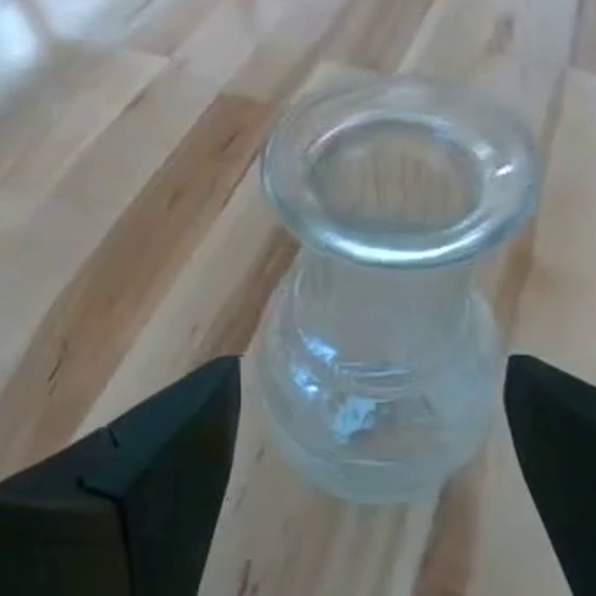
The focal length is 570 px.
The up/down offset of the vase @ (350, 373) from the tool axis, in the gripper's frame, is 3.9 cm down.
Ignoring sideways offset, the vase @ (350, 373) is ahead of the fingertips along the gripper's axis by 7.5 cm.
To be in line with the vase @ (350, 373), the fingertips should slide 0.3 cm left.
